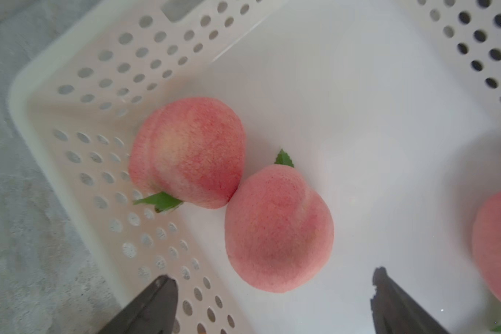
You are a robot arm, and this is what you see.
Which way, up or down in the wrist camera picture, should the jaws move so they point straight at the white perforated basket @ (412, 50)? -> up
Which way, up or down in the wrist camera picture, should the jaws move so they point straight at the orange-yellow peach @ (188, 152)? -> up
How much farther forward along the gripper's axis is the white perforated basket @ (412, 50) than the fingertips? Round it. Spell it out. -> thirteen centimetres
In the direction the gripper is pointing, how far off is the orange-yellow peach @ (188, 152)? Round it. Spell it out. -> five centimetres
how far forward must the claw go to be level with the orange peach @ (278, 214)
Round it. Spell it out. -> three centimetres
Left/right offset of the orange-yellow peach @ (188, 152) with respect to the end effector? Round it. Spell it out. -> left five centimetres
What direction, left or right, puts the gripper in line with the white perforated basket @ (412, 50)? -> right
